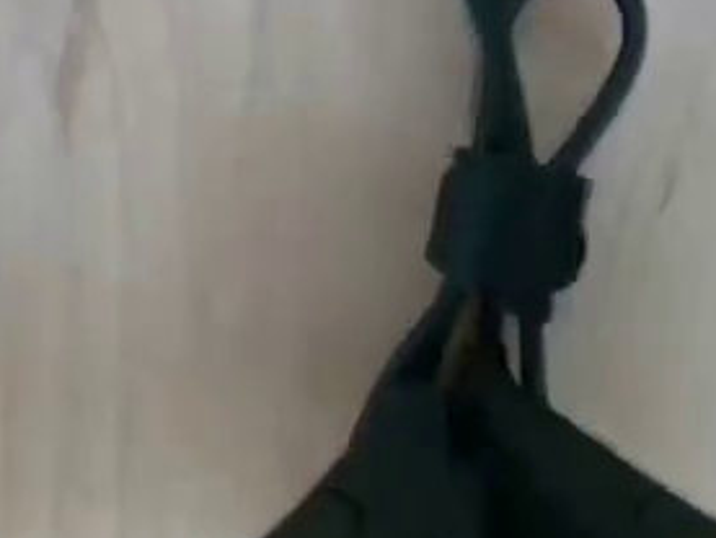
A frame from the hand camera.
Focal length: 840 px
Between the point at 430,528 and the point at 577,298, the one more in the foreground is the point at 430,528.
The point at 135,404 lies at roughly 110 millimeters from the camera.
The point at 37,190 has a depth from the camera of 107 millimeters.
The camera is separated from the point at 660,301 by 114 millimeters.
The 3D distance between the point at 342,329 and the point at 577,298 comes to 32 millimeters.
